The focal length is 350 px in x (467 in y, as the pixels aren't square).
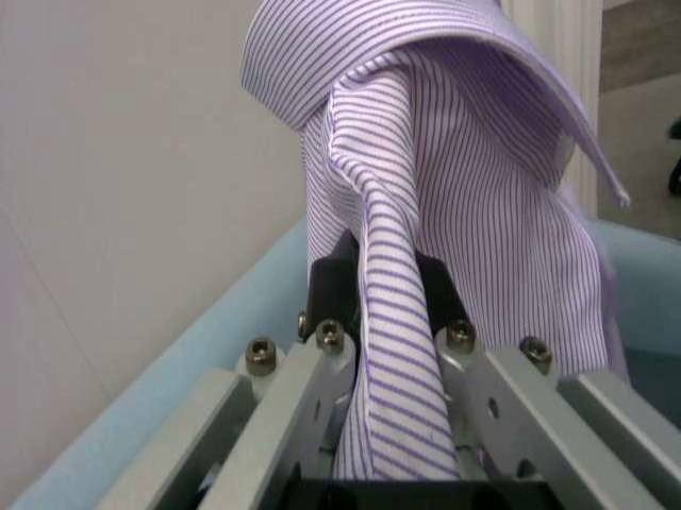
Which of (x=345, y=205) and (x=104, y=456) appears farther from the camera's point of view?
(x=104, y=456)

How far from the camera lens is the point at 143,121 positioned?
477 mm

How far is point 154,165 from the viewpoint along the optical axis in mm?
492

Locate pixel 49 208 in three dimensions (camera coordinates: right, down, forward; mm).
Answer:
(-340, -43, 405)

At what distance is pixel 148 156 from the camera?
0.485 metres

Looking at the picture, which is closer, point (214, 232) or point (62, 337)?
point (62, 337)

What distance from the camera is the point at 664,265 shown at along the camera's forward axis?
1.812 feet

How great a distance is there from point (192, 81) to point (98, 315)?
0.289 m

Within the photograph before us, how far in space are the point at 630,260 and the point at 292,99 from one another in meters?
0.671

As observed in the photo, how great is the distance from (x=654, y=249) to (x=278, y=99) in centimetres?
68.5

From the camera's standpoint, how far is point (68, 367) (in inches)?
16.75

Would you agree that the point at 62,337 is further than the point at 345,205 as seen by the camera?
Yes

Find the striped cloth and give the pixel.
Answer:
(396, 352)

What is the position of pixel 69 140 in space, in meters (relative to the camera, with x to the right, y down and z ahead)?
(-0.325, -0.107, 0.416)

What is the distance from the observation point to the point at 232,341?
1.654 ft

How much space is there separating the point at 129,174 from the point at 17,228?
0.127 meters

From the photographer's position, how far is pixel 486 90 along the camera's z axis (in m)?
0.152

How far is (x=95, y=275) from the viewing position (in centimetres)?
43.8
